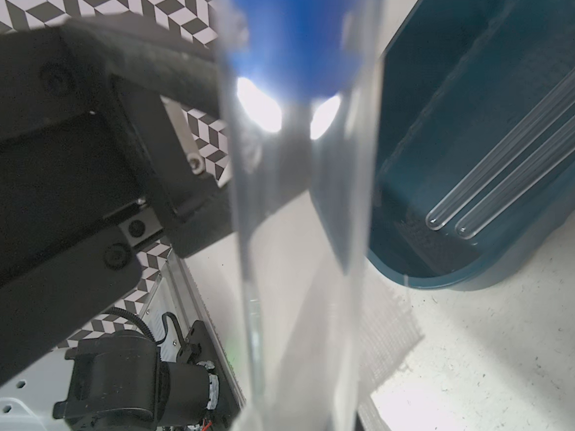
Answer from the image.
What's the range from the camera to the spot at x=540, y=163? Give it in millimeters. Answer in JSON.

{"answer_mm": 216}

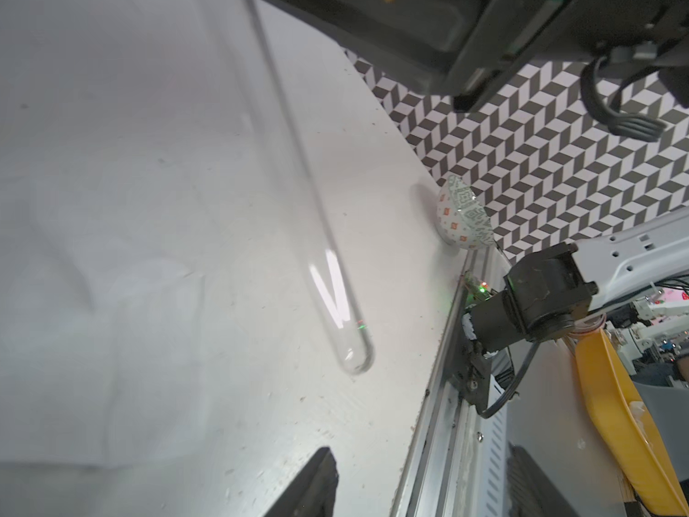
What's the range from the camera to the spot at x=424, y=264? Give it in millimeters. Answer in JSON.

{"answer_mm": 399}

